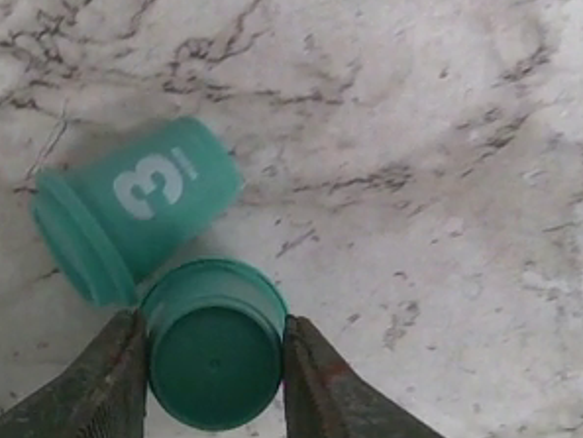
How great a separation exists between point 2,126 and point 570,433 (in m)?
0.167

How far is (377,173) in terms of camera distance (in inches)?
8.02

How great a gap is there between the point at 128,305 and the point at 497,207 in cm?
10.1

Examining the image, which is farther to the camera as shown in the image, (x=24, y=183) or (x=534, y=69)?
(x=534, y=69)

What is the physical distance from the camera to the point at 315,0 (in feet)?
0.673

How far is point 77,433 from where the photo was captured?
0.086 m

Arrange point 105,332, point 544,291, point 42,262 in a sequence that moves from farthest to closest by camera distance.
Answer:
point 544,291 > point 42,262 > point 105,332

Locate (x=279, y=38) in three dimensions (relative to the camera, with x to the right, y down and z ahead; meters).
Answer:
(-0.003, -0.047, 0.203)

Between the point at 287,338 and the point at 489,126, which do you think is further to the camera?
the point at 489,126

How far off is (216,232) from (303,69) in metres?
0.048

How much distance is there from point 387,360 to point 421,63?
3.09 inches

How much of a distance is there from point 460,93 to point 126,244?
0.100 m

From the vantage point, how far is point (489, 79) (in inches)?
8.30

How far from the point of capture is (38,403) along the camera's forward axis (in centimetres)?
9.6

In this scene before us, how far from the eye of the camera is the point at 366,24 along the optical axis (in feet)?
0.678

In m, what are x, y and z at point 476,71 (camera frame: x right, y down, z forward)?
(0.049, -0.039, 0.210)

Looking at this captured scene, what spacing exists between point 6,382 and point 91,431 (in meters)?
0.107

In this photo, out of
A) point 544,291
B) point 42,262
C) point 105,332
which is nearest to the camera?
point 105,332

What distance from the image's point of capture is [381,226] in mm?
203

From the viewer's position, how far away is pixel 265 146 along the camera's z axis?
0.655ft

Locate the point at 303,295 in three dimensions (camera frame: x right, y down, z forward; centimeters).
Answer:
(0.3, 2.0, 19.8)

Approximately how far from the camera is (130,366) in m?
0.110

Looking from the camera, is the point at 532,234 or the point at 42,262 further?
the point at 532,234
